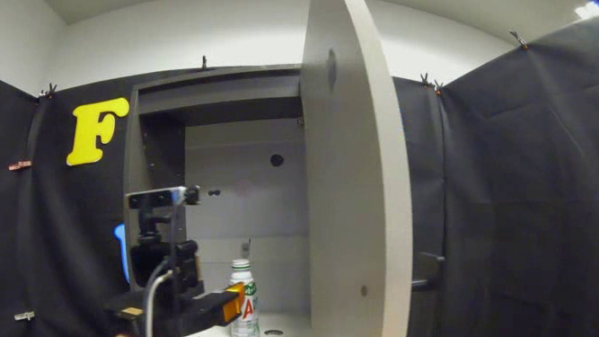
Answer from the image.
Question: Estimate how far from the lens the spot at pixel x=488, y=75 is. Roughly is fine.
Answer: Roughly 30 inches.

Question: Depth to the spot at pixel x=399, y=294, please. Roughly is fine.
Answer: I'd estimate 4 inches.

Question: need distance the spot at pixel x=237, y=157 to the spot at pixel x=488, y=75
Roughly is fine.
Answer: 34 inches

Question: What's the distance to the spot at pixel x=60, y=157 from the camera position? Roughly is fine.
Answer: Approximately 31 inches.

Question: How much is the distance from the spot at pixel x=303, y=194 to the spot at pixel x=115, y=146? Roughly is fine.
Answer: About 26 inches apart.

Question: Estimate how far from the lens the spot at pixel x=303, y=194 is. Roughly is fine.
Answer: 29 inches or so.

